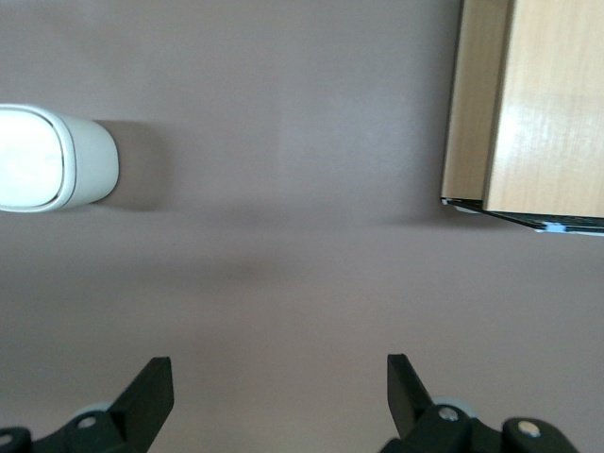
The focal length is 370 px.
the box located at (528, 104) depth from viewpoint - 39.0 cm
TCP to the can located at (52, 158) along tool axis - 29.1 cm
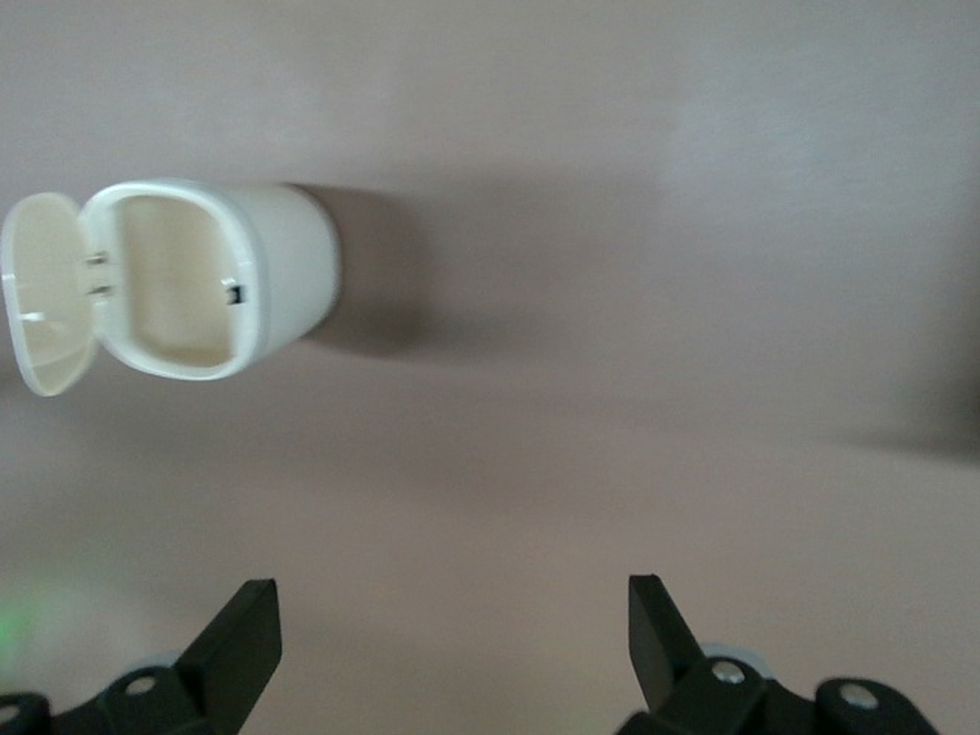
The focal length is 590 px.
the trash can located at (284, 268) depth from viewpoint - 40.2 cm
